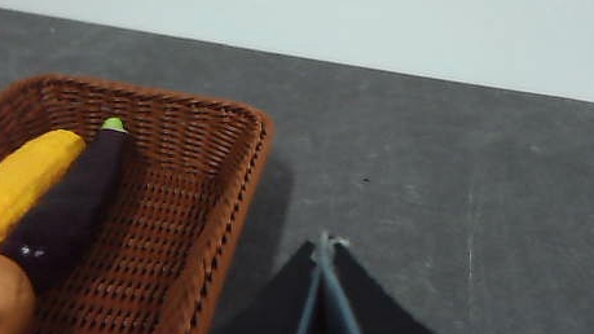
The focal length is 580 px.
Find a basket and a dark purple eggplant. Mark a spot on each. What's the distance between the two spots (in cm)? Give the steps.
Basket: at (139, 300), depth ≈ 33.5 cm
Dark purple eggplant: at (52, 236), depth ≈ 31.3 cm
Difference in the image plane ≈ 5.6 cm
Depth difference = 33.5 − 31.3 = 2.2 cm
Straight-line distance = √(difference in the image plane² + depth difference²) = √(5.6² + 2.2²) = 6.0 cm
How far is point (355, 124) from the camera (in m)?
0.612
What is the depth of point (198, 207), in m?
0.423
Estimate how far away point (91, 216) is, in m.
0.340
